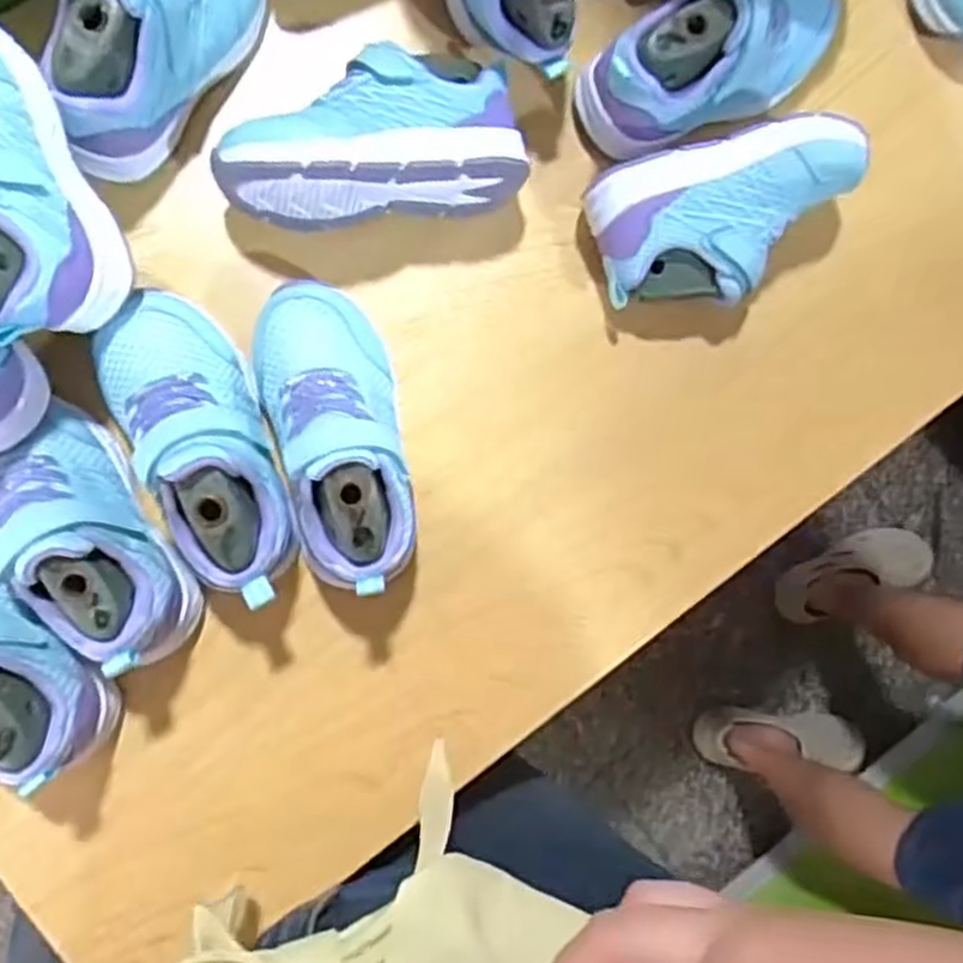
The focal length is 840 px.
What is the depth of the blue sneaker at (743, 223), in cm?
45.7
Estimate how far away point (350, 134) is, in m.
0.394
